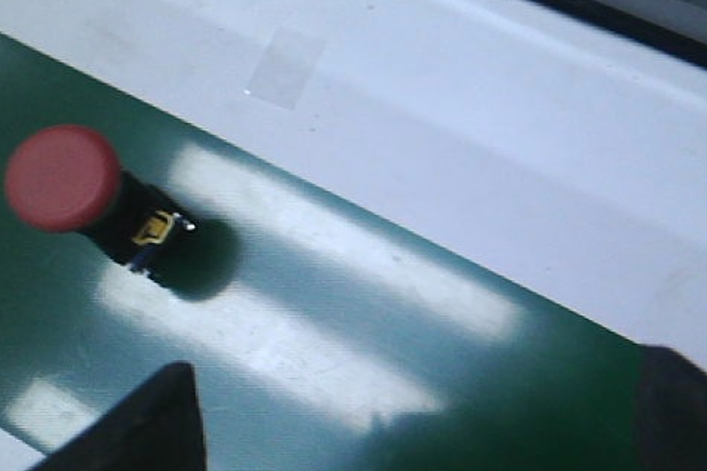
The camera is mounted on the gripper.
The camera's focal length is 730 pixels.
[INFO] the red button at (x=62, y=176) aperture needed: 33 mm.
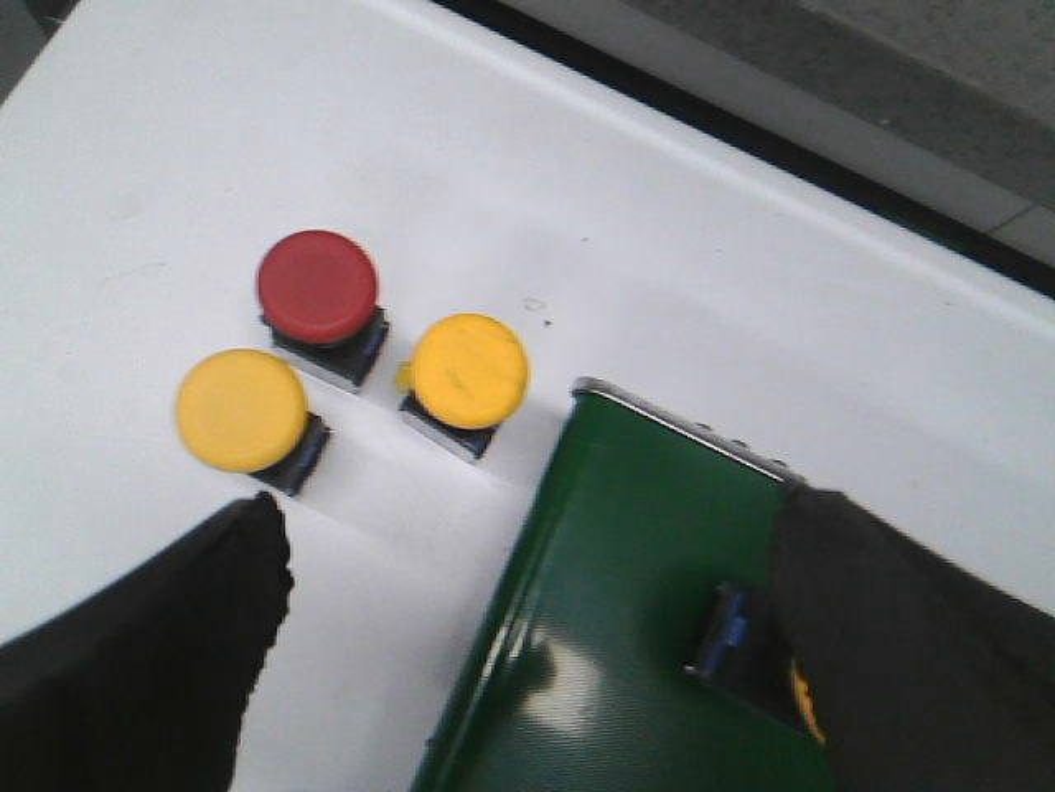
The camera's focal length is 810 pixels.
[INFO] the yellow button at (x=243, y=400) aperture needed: 37 mm.
